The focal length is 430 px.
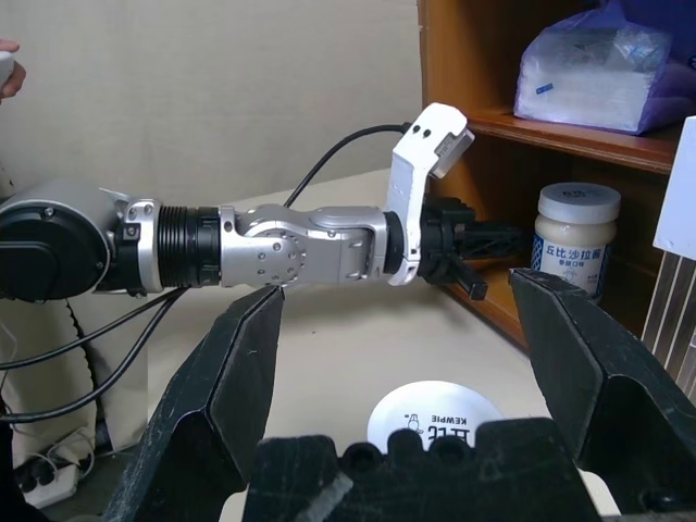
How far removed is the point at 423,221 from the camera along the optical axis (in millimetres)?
309

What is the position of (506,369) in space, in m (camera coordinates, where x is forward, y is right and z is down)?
(0.310, 0.120, 0.081)

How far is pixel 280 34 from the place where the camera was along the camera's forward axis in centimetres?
90.2

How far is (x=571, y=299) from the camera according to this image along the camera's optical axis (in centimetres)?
8.6

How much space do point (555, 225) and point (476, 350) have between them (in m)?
0.11

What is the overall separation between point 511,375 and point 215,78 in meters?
0.86

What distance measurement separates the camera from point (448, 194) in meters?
0.38

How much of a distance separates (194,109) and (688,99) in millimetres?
893

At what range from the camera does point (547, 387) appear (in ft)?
0.29

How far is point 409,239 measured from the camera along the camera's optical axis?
294mm

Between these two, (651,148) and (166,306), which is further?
(166,306)

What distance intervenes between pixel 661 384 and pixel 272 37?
99.2cm

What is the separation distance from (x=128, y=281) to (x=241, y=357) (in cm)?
21.6

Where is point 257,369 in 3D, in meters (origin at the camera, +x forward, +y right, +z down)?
(0.089, -0.018, 0.023)

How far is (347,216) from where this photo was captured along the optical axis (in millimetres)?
294

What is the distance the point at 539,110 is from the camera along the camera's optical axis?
29.3 cm

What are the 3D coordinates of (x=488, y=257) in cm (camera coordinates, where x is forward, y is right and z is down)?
(33.9, 11.7, -0.2)

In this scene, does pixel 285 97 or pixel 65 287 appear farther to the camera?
pixel 285 97

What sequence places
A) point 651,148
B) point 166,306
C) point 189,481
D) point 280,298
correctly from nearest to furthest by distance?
point 189,481 < point 280,298 < point 651,148 < point 166,306

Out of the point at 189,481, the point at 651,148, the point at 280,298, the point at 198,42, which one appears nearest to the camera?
the point at 189,481

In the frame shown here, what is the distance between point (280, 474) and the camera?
5.9 cm

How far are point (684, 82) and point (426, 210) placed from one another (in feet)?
0.55

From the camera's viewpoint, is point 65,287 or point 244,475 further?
point 65,287
